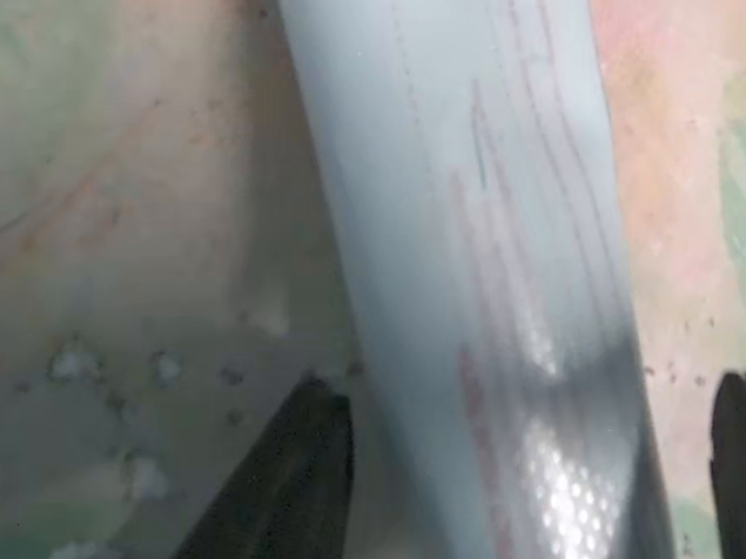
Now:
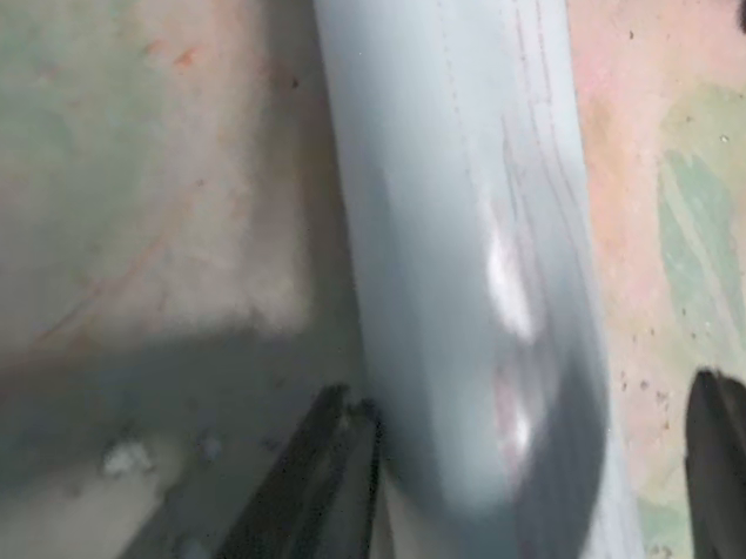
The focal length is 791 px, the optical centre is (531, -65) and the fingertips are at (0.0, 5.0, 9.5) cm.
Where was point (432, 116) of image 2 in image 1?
[377, 76]
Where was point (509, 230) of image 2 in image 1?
[474, 199]
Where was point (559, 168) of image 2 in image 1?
[565, 133]
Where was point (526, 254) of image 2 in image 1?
[499, 225]
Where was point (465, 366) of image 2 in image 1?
[421, 320]
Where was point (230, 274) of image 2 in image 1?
[188, 197]
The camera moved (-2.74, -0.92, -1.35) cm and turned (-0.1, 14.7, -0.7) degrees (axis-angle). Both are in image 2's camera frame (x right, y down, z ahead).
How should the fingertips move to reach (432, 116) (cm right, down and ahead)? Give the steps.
In image 1: (377, 76)
Lens distortion: small
Corrected for the turn = (377, 76) rotated by (0.1, -14.7, 0.7) degrees = (148, 84)
Disparity in x = 148 - 432 = -284 px
Pixels from centre = 148 - 531 = -383 px
Depth = (focal length * move right - pixels from centre * move ahead) / disparity = (791 * (-2.74) - (-383) * (-1.35)) / (-284) = (-2167.34 - 517.05) / (-284) = -2684.39 / (-284) = 9.5 cm
Right of the camera ~ -1.2 cm
Down from the camera ~ 2.0 cm
From the fingertips = (right, down, depth) - fingertips = (-1.2, 2.0, 9.5) - (0.0, 5.0, 9.5) = (-1.2, -3.0, 0.0) cm
If I closed now, would that point be between the fingertips? no
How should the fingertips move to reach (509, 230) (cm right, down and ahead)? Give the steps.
In image 1: (474, 199)
Lens distortion: small
Corrected for the turn = (474, 199) rotated by (0.1, -14.7, 0.7) degrees = (258, 210)
Disparity in x = 258 - 509 = -251 px
Pixels from centre = 258 - 531 = -273 px
Depth = (focal length * move right - pixels from centre * move ahead) / disparity = (791 * (-2.74) - (-273) * (-1.35)) / (-251) = (-2167.34 - 368.55) / (-251) = -2535.89 / (-251) = 10.1 cm
Right of the camera ~ -0.3 cm
Down from the camera ~ 3.5 cm
From the fingertips = (right, down, depth) - fingertips = (-0.3, 3.5, 10.1) - (0.0, 5.0, 9.5) = (-0.3, -1.5, 0.6) cm
If I closed now, would that point be between the fingertips? maybe
